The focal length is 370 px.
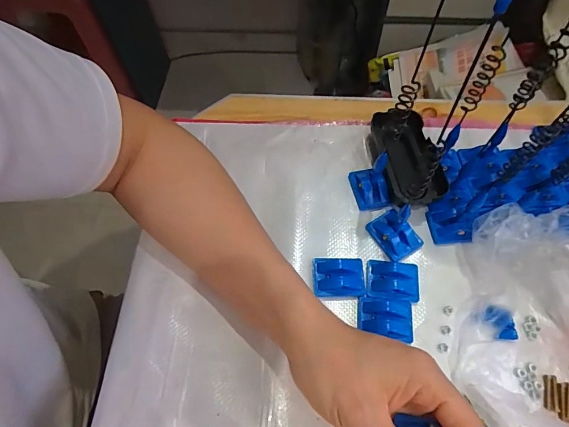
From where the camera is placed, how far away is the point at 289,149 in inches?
15.58

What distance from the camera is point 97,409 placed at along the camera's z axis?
28.3 centimetres

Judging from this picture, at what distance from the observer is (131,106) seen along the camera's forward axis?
1.055 feet

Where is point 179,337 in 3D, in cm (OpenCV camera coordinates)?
(-8.6, 10.2, 30.8)

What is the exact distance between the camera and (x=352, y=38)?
1289mm

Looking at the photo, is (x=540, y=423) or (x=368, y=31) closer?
(x=540, y=423)

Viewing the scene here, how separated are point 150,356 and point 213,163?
167mm

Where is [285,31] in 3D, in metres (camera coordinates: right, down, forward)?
(0.002, -0.765, 1.575)

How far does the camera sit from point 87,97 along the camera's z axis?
10.59 inches

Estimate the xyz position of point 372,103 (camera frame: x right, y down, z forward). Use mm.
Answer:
(101, -126, 431)

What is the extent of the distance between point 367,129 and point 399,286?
182 mm

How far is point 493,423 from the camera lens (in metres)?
0.267

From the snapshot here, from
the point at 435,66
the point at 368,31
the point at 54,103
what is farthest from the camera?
the point at 368,31

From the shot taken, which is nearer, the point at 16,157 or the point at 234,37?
the point at 16,157

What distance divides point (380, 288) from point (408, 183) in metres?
0.144

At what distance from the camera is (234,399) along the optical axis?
28.4 cm

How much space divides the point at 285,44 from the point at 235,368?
1.580m

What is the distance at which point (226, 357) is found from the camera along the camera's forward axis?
11.79 inches

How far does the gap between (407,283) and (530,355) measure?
10.8 cm

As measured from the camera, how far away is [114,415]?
280mm

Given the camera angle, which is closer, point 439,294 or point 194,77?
point 439,294

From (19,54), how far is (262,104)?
253 mm

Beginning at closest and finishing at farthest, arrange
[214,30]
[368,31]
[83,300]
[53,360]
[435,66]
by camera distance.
1. [53,360]
2. [83,300]
3. [435,66]
4. [368,31]
5. [214,30]
